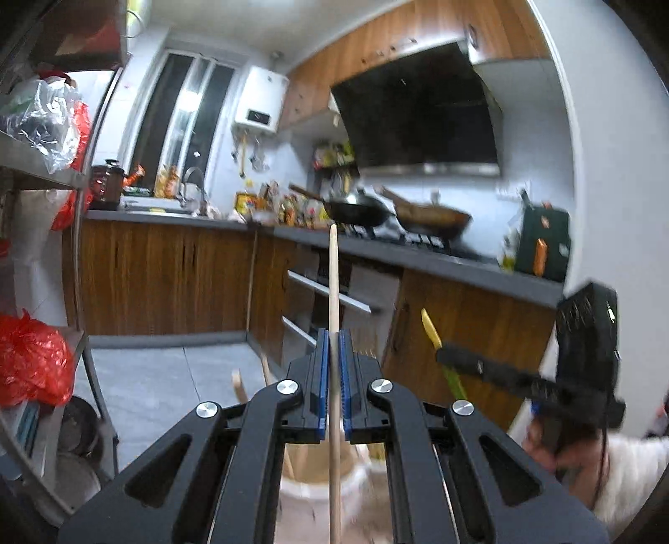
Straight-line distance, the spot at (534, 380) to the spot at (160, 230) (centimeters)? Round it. 149 cm
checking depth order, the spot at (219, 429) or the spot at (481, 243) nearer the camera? the spot at (219, 429)
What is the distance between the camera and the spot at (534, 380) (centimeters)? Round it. 11 cm
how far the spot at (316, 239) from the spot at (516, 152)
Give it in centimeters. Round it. 98 cm
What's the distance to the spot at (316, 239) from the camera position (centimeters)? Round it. 97 cm
